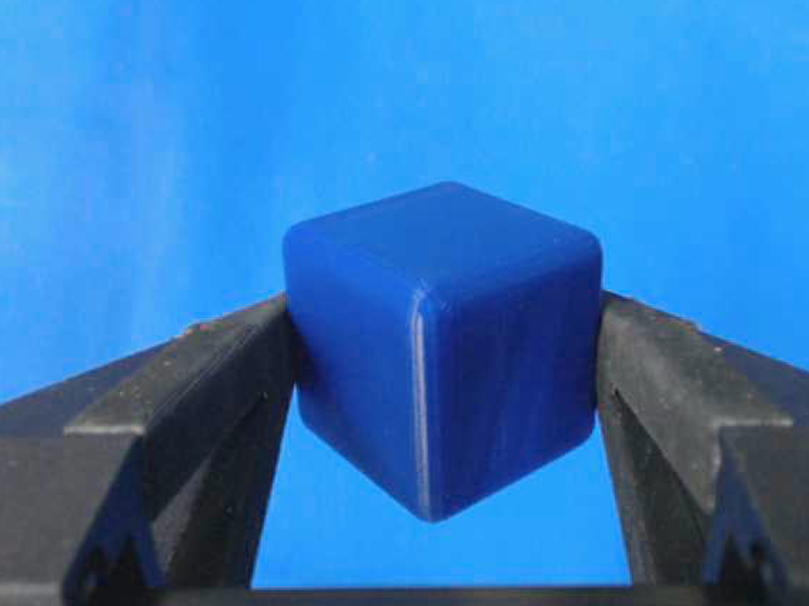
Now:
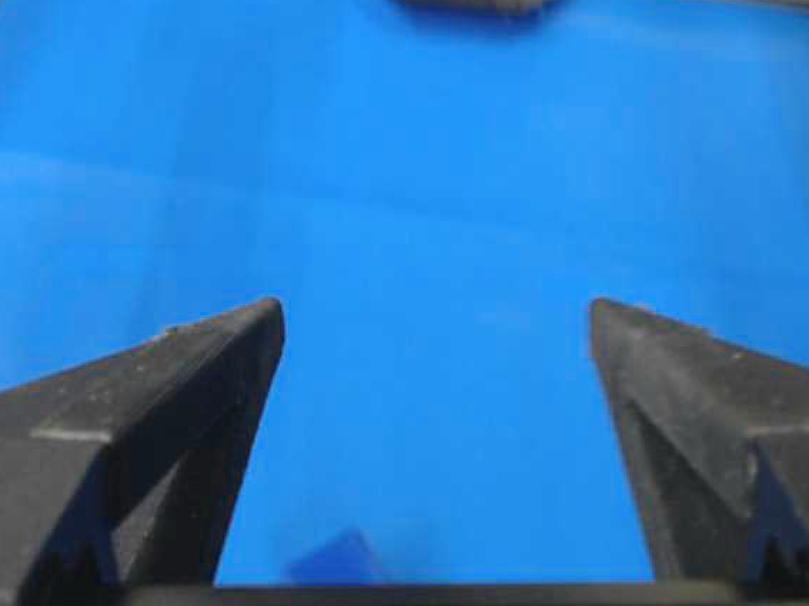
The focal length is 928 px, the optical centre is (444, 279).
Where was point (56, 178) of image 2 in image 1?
out of view
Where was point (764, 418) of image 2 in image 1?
on the gripper
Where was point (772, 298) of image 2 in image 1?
out of view
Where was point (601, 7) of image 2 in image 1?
out of view
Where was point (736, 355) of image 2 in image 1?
on the gripper
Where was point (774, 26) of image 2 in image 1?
out of view
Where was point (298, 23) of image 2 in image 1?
out of view
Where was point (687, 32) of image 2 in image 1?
out of view
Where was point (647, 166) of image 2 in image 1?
out of view
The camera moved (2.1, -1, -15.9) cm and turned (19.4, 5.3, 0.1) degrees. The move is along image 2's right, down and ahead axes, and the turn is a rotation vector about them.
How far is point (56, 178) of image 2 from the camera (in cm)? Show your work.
In image 1: out of view, so can't triangulate
Estimated depth ≈ 53.0 cm
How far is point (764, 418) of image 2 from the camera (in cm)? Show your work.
In image 1: it moves with the camera, so can't triangulate
Estimated depth ≈ 9.3 cm
